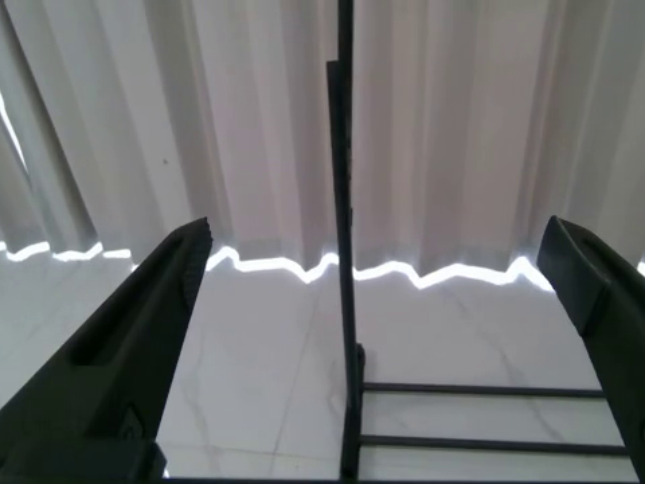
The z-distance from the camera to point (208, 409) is 1003 millimeters.
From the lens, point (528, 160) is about 1127 millimeters away.
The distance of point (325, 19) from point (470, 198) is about 606 millimeters.
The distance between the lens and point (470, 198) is 1217 millimeters.
